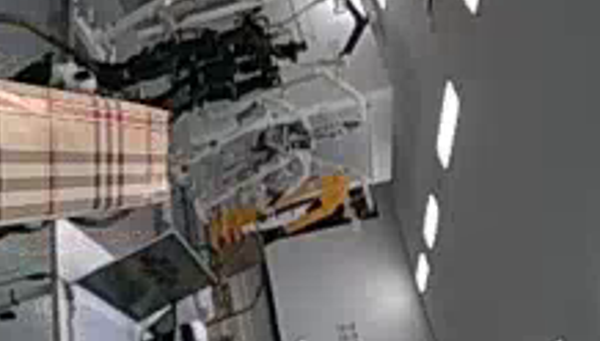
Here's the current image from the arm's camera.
Is point (595, 127) more in the foreground than point (521, 325)?
=> Yes.
Compute the depth of point (48, 325) in camera coordinates. Report lengths in metres.
=> 2.5
What depth does the camera see point (337, 309) at (metres)?
=> 10.0
